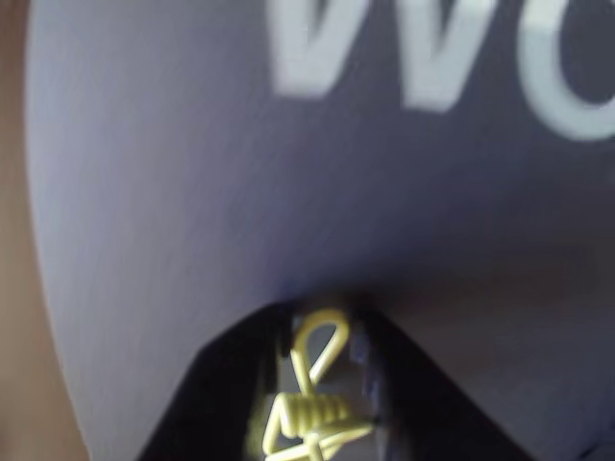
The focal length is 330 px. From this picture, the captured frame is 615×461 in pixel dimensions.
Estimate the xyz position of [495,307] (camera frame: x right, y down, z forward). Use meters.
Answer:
(0.068, 0.018, 0.106)

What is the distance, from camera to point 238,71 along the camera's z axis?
8.1cm

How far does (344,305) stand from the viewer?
108mm

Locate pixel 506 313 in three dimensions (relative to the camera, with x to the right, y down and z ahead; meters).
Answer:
(0.072, 0.020, 0.107)

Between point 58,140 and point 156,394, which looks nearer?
point 58,140

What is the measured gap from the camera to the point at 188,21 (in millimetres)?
77

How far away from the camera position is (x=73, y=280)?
0.355 feet

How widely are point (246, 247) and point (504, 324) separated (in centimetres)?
8.7

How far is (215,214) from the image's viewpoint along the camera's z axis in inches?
3.79

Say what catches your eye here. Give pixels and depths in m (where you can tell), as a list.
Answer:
- yellow-green band (306, 408)
- mat (193, 192): 0.094 m

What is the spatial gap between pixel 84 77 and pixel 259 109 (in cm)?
4.4

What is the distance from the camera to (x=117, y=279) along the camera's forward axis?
0.11m

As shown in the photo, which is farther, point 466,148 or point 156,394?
point 156,394

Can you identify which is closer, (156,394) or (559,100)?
(559,100)

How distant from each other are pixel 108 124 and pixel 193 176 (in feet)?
0.08

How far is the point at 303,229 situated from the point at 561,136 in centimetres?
7.0

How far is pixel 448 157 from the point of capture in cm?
8.7

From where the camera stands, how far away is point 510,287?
10.3 cm
